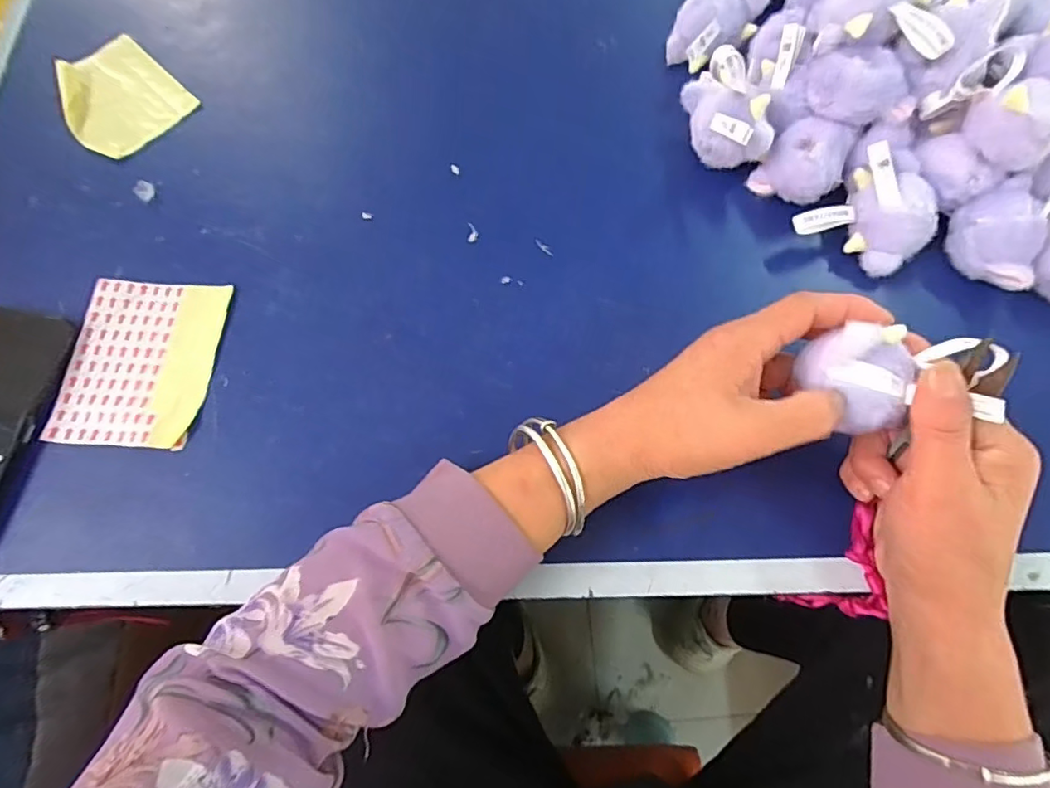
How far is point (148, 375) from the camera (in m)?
0.382
